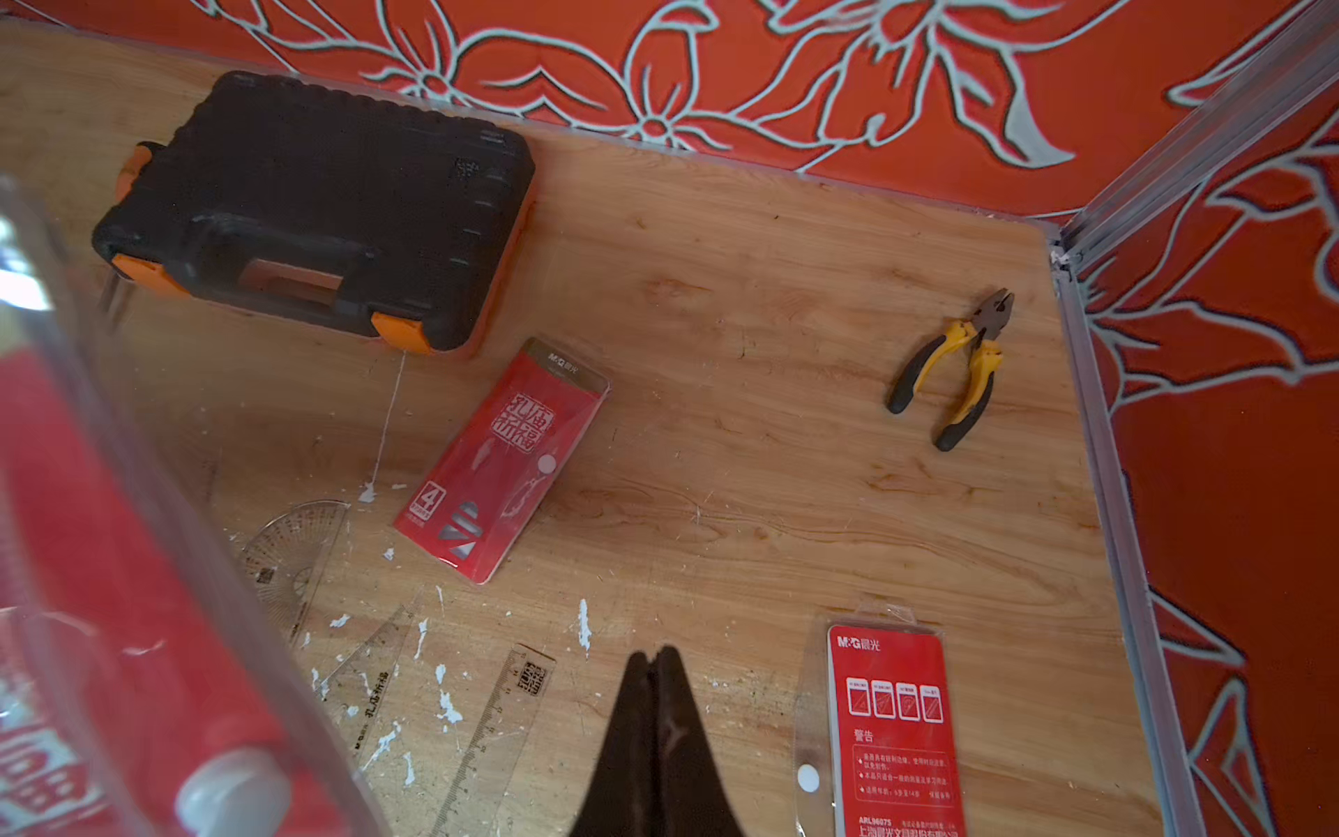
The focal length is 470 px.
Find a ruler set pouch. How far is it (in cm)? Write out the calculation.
Pixel: (481, 492)
Edge pixels: (465, 426), (549, 488)
Apparent size = √((549 − 465)² + (488 − 426)²) = 104 px
Actual size ≈ 7.5 cm
Depth = focal length × actual size / apparent size = 470 × 7.5 / 104 = 33.9 cm
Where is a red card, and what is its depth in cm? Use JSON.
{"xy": [895, 771], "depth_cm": 28.3}
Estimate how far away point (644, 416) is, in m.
0.367
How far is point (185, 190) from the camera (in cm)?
34.5
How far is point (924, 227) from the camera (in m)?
0.469
